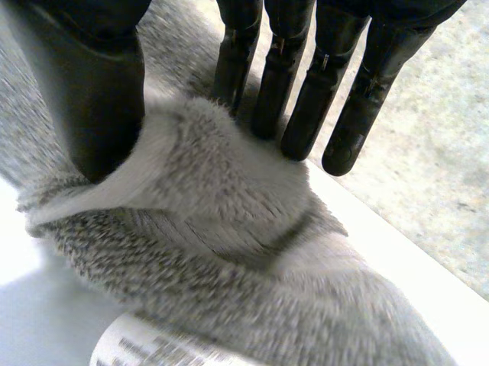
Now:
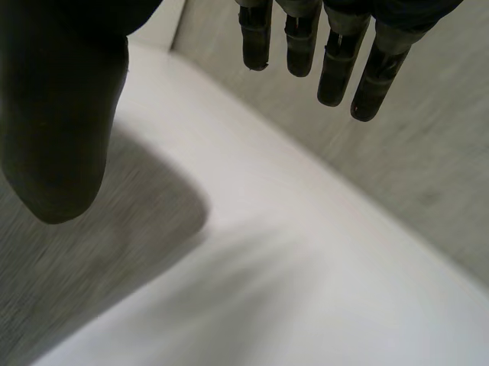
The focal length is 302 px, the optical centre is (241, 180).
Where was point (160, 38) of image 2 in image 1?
out of view
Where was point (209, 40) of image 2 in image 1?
out of view
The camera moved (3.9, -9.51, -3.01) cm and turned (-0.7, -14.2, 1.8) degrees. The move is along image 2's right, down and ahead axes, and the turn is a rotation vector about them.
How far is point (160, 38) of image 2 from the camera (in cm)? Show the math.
Same point in image 1: out of view, so can't triangulate
Depth ~ 86.6 cm
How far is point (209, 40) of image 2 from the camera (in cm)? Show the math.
Same point in image 1: out of view, so can't triangulate
Depth ~ 79.4 cm
